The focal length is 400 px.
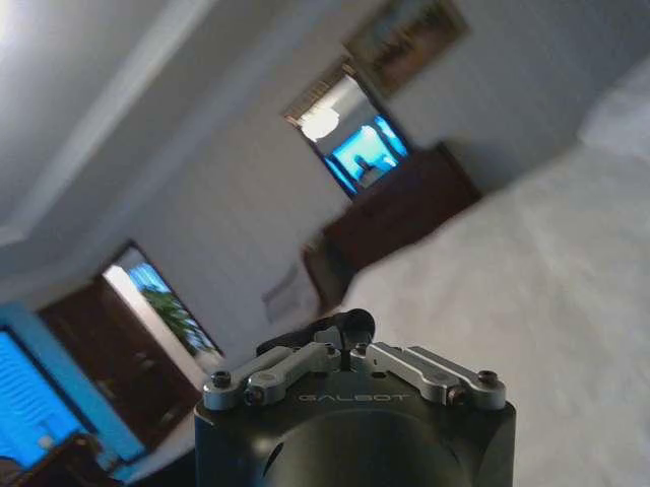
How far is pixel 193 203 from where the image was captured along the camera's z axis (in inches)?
160.71

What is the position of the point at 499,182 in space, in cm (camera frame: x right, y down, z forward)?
(143.9, -51.7, 317.9)

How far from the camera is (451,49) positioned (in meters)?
3.026

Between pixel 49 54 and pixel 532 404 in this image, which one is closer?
pixel 532 404

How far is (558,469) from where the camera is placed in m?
0.370

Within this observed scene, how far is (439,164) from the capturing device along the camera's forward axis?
9.297 ft

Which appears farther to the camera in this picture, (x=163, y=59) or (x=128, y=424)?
(x=128, y=424)

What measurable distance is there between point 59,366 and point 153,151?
2524mm

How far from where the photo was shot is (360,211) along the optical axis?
3101 mm

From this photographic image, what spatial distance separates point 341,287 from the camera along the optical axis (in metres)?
3.400

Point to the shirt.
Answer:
(354,322)

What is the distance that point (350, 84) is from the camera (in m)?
3.287

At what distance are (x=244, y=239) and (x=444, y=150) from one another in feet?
7.033

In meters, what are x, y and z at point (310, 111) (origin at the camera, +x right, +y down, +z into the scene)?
(-0.085, -1.175, 3.441)

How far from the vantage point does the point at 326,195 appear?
365.0 cm

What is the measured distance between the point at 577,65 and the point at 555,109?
312 millimetres

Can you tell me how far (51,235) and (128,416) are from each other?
206.6 centimetres

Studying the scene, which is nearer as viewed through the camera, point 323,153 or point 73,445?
point 73,445
